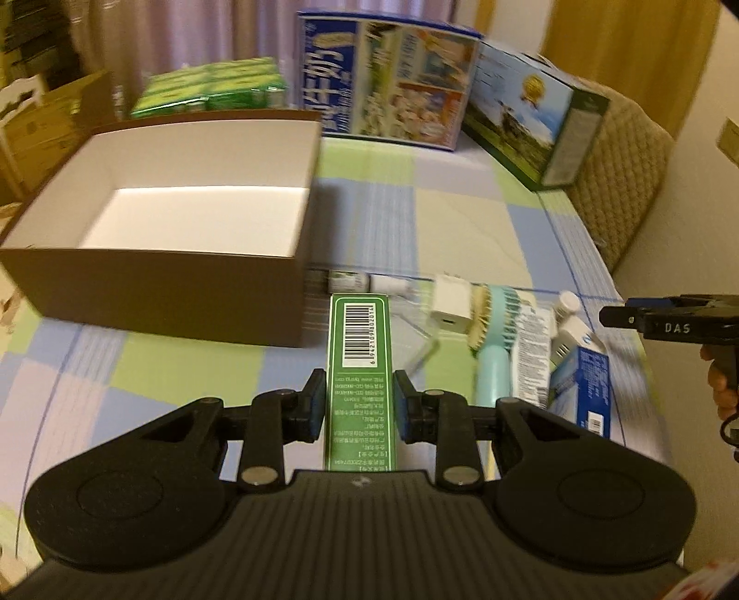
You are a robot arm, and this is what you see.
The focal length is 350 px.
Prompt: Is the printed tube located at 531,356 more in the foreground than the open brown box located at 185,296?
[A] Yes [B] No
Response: [B]

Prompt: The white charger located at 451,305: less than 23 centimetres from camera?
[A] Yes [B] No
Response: [B]

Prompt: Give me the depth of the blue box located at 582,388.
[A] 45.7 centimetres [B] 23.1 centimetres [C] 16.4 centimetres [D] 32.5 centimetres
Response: [B]

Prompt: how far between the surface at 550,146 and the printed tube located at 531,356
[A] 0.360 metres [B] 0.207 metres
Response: [A]

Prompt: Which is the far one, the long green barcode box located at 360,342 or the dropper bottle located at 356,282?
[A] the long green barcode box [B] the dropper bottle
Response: [B]

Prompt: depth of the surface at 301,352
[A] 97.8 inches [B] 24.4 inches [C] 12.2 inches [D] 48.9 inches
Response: [C]

